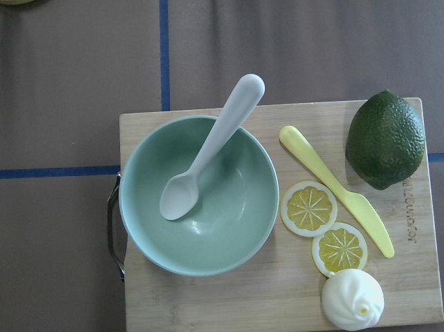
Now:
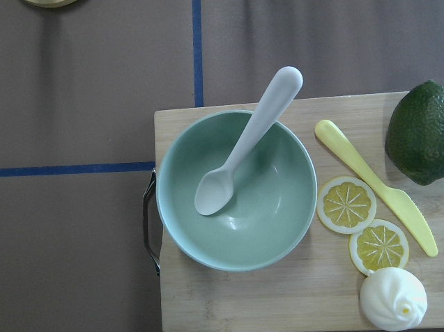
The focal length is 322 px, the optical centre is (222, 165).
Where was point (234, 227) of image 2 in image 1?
[199, 232]
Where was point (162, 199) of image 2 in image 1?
[125, 204]
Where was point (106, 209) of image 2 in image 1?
[69, 214]
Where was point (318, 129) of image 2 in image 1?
[282, 134]
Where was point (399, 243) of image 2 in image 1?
[359, 246]
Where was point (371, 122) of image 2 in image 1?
[332, 128]
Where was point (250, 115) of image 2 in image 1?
[214, 120]
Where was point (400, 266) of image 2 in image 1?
[359, 268]
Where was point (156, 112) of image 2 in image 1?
[121, 115]
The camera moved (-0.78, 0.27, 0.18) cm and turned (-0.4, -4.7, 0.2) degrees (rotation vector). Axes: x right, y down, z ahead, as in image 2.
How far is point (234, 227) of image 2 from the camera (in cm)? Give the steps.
In image 1: (199, 232)
Lens distortion: small
Corrected for the turn = (199, 232) rotated by (0.4, 4.7, -0.2) degrees = (226, 230)
Shift in x = 226 - 234 = -8 px, too small to triangulate
Depth ≈ 31.5 cm
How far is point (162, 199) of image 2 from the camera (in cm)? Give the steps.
In image 1: (125, 204)
Lens distortion: small
Corrected for the turn = (125, 204) rotated by (0.4, 4.7, -0.2) degrees = (153, 201)
Shift in x = 153 - 162 = -9 px, too small to triangulate
Depth ≈ 28.2 cm
